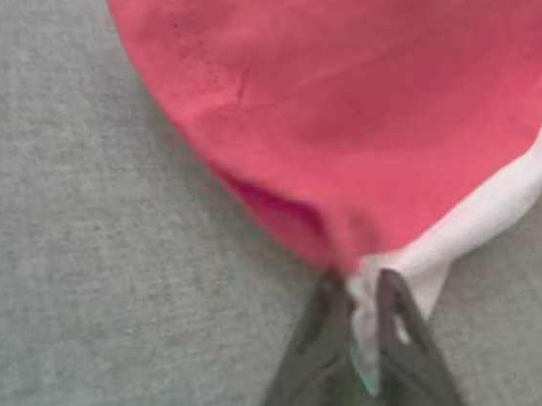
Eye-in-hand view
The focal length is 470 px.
Q1. Point x=76, y=199 nearer to the lens than point x=98, y=20?
A1. Yes.

Q2. Point x=287, y=293 nearer to the lens than point x=141, y=403?
A2. No.

Q3. Point x=71, y=268 nearer to the lens than point x=60, y=113?
A3. Yes.

Q4. How far away does point x=134, y=304 sit from the point where this was shot? Tell me briefly.
A4. The z-distance from the camera to point x=134, y=304 is 9.7 cm.

Q5. What's the as-the-crow-flies distance from point x=98, y=20 to point x=60, y=113? Tell me briefly.
A5. The real-world distance between point x=98, y=20 and point x=60, y=113 is approximately 4.0 cm.

Q6. how far point x=141, y=403 from point x=71, y=268
Tell me briefly.
A6. distance from point x=141, y=403 to point x=71, y=268 is roughly 3.0 cm

